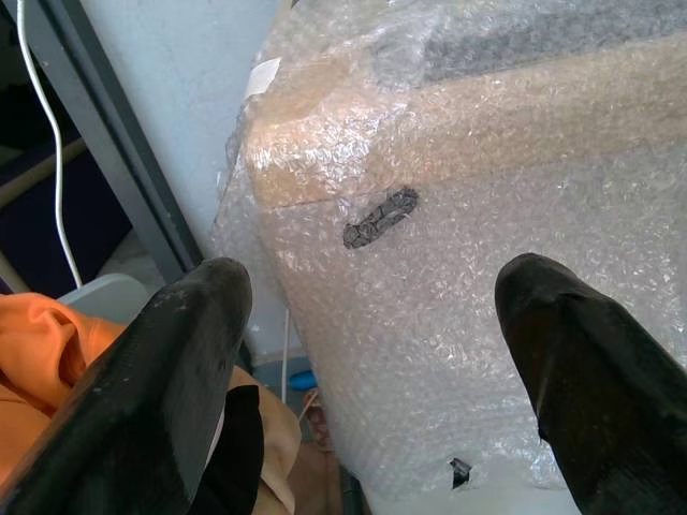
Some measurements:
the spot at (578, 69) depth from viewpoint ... 22.1 cm
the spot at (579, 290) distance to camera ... 7.8 cm
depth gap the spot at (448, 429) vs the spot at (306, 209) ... 7.5 cm
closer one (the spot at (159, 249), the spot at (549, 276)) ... The spot at (549, 276)
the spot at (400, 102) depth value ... 23.7 cm
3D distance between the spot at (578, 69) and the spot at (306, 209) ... 16.5 cm
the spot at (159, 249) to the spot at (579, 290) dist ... 91.9 cm
